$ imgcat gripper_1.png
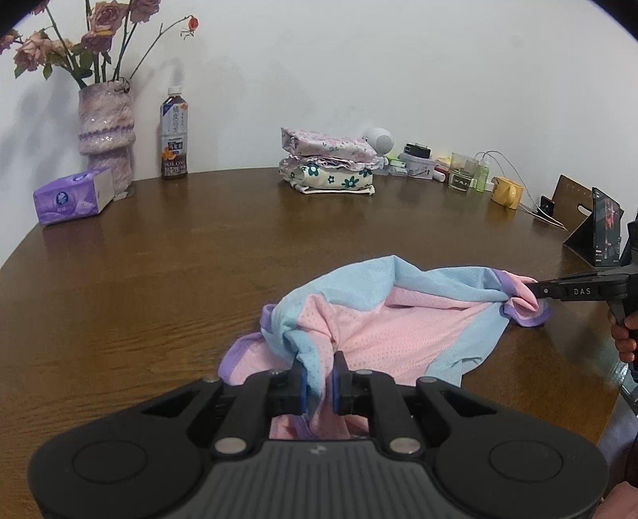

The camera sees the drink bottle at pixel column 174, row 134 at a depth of 20 inches.
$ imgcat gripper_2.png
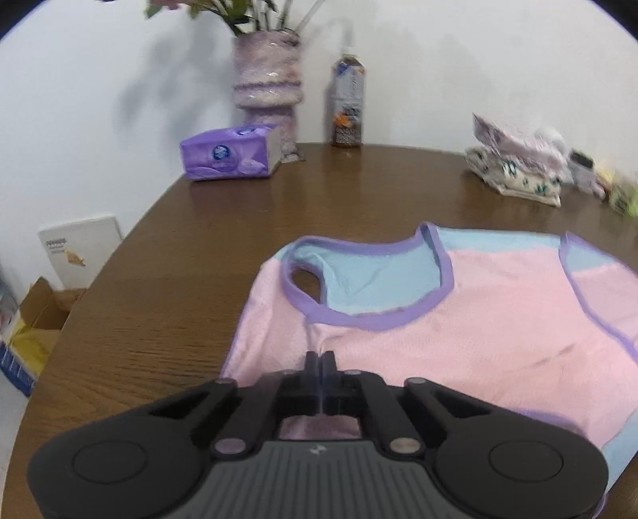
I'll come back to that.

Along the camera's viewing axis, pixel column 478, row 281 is 9 inches out.
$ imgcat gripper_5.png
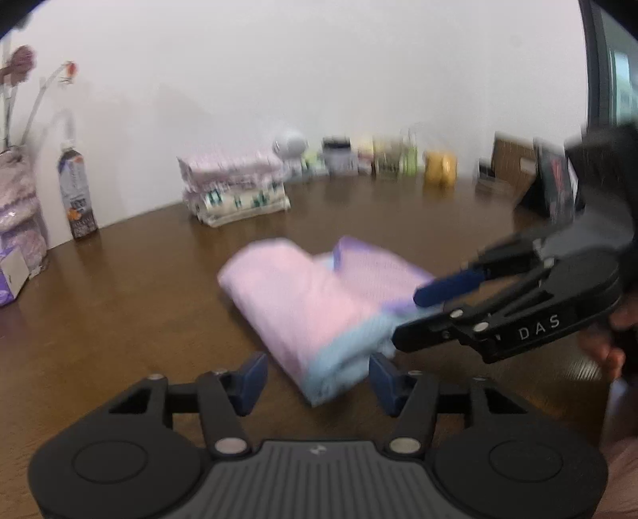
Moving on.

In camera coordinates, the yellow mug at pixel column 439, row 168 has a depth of 28 inches.
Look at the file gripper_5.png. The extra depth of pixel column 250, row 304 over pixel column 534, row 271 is 3 inches.
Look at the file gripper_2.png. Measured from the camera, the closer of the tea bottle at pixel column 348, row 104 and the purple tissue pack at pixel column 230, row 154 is the purple tissue pack.
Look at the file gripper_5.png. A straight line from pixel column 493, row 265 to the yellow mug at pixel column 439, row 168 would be 25 inches long.
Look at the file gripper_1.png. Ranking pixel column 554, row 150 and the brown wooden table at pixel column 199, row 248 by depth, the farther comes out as pixel column 554, row 150.
